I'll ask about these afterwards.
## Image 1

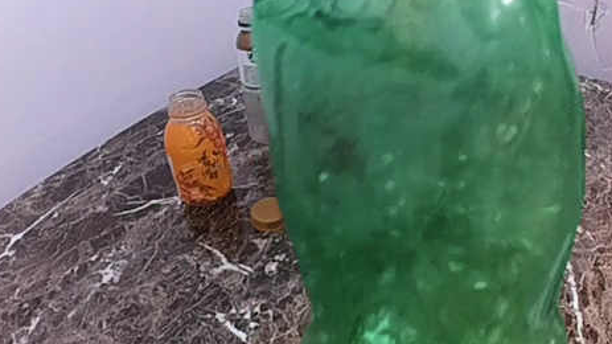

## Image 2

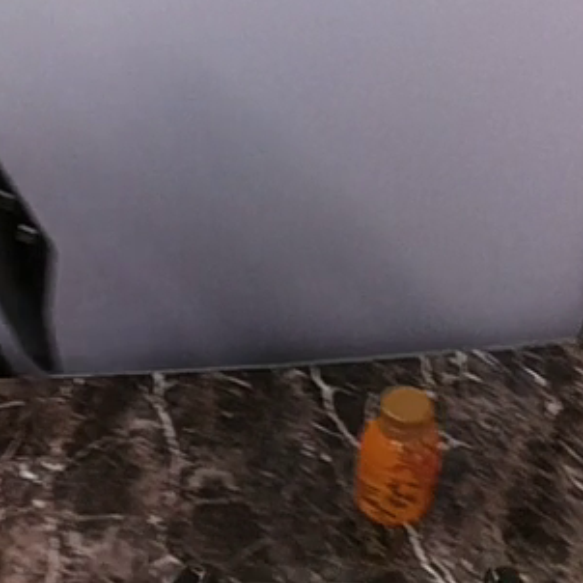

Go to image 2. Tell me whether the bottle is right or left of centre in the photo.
Right.
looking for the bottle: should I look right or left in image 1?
Left.
